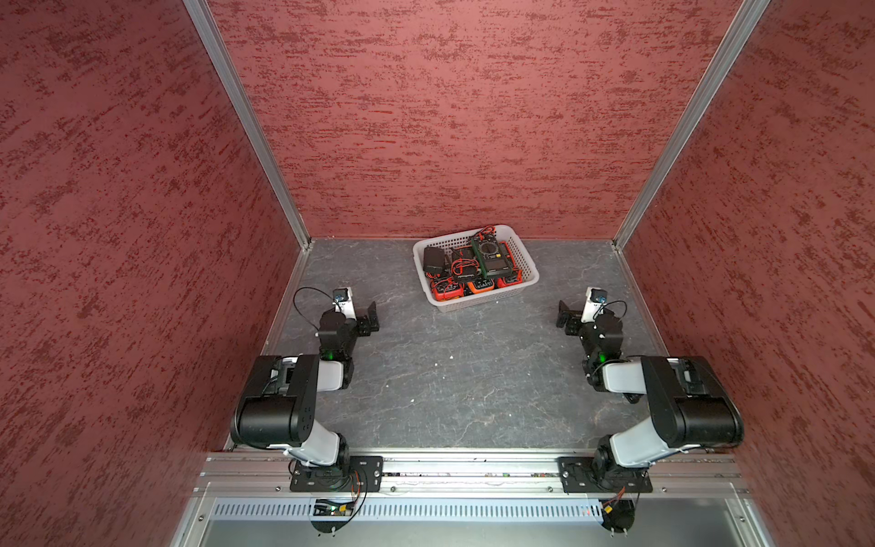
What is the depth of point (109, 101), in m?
0.546
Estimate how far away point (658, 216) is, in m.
1.061
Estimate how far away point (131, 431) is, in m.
0.586
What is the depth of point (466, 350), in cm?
95.4
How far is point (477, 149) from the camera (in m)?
0.981
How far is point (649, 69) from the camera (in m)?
0.817
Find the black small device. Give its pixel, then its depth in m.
(433, 259), 1.061 m
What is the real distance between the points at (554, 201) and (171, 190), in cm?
104.8
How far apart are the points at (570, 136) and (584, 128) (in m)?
0.041
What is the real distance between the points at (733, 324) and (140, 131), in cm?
130.2
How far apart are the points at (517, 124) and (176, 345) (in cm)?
97.2
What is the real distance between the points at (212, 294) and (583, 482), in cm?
96.2
